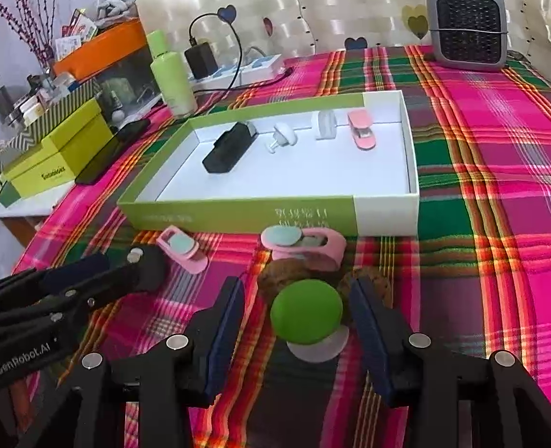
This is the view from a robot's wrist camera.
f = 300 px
[request] Looking at this photo, what's the depth of the spot at x=107, y=19? Roughly is fine.
[reply] 0.45 m
[request] The box wall seen at x=249, y=215 is how far from the camera? Roughly is fine.
[reply] 0.20 m
[request] Depth-wise, the pale green bottle seen at x=172, y=75 or the green dome seen at x=307, y=311: which comes first?
[reply] the green dome
[request] Check if the spot at x=43, y=169 is closer to camera than the spot at x=110, y=270. (yes/no)
[reply] no
[request] Find the distance between the grey heater seen at x=466, y=27 and the camera. Roughly is fine.
[reply] 0.27 m
